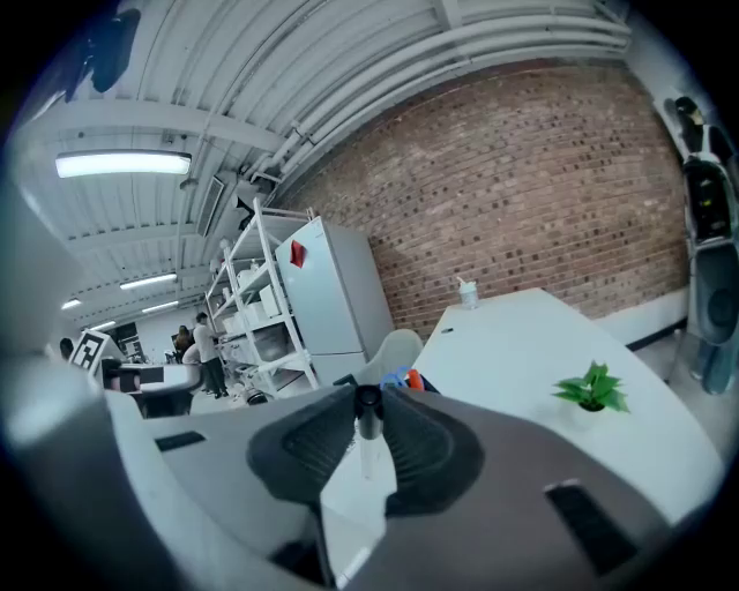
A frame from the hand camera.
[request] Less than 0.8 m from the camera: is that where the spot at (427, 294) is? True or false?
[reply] false
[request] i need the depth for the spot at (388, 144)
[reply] about 1.20 m
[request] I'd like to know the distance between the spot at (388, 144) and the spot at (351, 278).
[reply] about 1.21 m
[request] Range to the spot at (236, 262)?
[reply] about 1.75 m
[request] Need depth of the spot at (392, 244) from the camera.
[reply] about 1.39 m
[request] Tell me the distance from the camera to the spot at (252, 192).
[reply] about 1.62 m
